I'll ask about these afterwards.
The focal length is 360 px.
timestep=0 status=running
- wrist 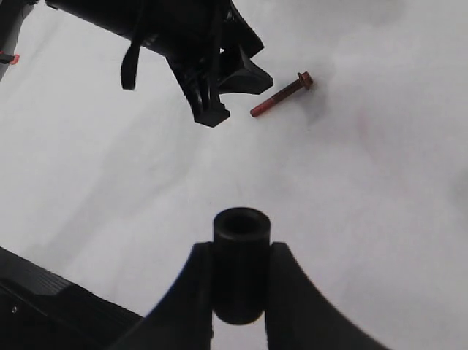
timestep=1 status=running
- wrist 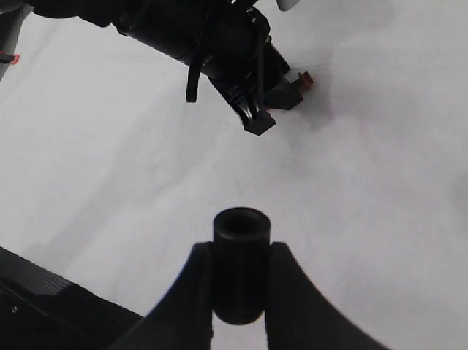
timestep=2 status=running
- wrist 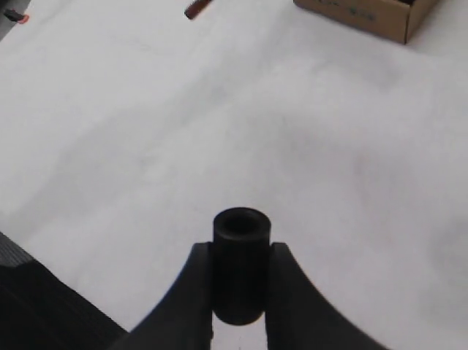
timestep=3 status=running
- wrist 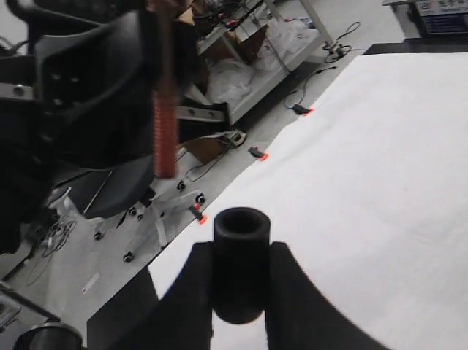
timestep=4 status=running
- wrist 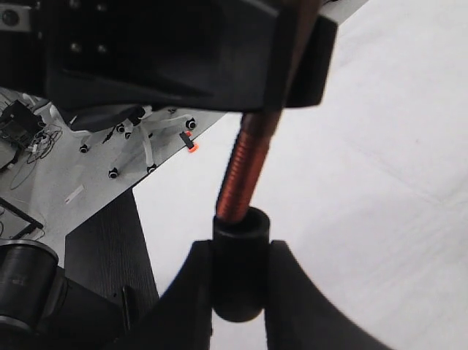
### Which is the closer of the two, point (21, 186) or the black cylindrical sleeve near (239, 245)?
black cylindrical sleeve near (239, 245)

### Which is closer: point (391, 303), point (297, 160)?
point (391, 303)

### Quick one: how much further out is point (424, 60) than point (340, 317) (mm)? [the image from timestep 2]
274

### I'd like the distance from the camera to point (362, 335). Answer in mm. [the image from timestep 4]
70

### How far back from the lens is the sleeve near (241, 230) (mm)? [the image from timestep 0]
111

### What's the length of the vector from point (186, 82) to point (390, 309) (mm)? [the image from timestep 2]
324

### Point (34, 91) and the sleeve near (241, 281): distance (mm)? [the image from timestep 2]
549

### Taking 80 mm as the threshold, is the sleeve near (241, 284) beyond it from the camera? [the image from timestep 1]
yes

